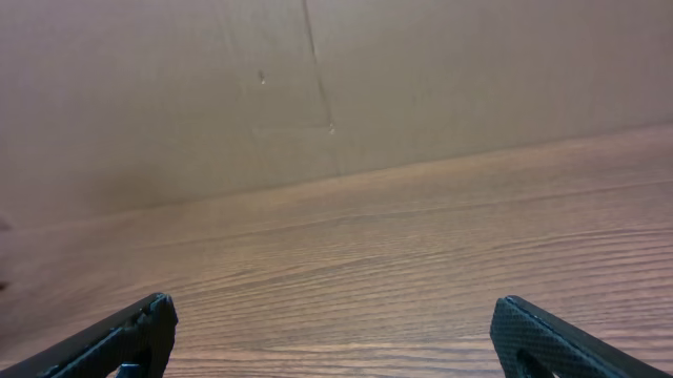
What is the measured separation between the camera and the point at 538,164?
0.520 m

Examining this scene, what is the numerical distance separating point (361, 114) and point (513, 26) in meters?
0.271

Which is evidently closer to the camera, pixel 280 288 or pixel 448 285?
pixel 448 285

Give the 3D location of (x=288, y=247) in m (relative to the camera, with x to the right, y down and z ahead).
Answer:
(-0.062, 0.083, 0.474)

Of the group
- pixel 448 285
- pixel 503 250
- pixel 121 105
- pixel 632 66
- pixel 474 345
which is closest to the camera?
pixel 474 345

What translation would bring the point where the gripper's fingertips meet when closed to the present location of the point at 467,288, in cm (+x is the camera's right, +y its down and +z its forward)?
(13.1, 6.4, 23.8)

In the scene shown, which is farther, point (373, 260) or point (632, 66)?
point (632, 66)

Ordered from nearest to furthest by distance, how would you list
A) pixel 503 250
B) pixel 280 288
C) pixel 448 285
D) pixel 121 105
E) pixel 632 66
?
1. pixel 448 285
2. pixel 503 250
3. pixel 280 288
4. pixel 632 66
5. pixel 121 105

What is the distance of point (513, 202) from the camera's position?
0.444m

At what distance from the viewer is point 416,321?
31.2 cm

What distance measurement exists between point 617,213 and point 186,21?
0.671 metres

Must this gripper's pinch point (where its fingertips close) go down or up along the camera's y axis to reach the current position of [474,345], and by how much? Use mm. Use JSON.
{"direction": "down", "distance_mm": 95}

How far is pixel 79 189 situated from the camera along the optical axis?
0.740 m

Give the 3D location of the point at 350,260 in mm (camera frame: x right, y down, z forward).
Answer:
(21, 89, 413)

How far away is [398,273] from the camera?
1.232ft

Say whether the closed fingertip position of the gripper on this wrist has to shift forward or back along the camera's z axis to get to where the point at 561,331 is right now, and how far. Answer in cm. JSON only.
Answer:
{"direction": "back", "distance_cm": 2.6}

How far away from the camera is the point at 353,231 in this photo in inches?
18.49

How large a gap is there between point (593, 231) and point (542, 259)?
0.244 ft

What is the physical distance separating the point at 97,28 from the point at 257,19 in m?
0.289

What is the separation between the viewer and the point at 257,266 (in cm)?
45.0

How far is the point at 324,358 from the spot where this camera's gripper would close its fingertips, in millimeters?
236

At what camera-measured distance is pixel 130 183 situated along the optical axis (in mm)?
718

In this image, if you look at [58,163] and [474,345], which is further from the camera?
[58,163]

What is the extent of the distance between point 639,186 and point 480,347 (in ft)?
1.042

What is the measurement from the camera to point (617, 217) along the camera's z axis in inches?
14.65

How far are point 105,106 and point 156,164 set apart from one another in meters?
0.139

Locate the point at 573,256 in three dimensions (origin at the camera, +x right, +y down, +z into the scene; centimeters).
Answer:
(24.0, 6.9, 33.7)
